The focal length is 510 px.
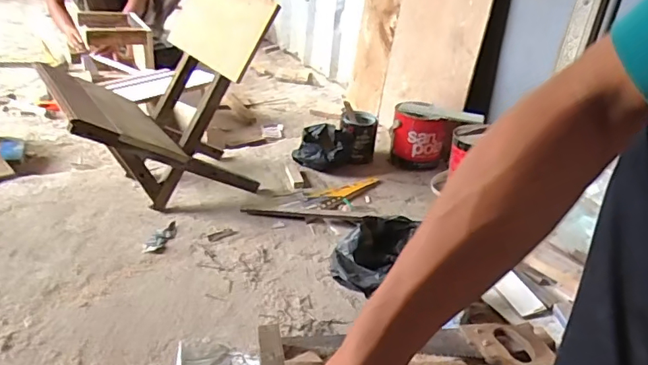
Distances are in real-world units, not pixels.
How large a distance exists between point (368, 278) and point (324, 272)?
11.2 centimetres

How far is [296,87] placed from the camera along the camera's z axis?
2.17m

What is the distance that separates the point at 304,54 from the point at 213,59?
1.60 m

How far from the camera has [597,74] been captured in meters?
0.31

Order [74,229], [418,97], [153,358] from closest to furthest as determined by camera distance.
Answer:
[153,358], [74,229], [418,97]

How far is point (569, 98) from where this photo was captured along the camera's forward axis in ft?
1.01

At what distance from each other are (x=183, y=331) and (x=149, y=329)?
0.05 meters

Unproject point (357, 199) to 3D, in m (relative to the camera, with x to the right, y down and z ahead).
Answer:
(0.084, 0.043, 1.240)

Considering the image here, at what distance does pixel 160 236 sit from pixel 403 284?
82.2 cm

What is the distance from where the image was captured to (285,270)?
3.230ft

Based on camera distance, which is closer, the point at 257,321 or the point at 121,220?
the point at 257,321

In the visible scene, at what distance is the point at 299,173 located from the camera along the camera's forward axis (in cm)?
133.5

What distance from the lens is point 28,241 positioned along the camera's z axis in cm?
100.5

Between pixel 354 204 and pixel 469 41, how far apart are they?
0.62m

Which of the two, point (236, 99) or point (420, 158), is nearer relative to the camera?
point (420, 158)

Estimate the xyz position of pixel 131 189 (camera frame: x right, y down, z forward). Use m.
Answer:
(-0.443, 0.016, 1.201)

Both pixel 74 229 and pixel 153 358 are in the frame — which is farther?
pixel 74 229

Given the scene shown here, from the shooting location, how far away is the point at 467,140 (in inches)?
50.70

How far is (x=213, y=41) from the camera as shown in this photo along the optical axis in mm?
1071

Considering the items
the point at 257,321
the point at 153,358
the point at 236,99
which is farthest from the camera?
the point at 236,99

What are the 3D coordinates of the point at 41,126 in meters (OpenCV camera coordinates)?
(-0.829, -0.163, 1.552)

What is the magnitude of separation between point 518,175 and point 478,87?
1.25 metres

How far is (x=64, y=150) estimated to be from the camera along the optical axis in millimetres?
1439
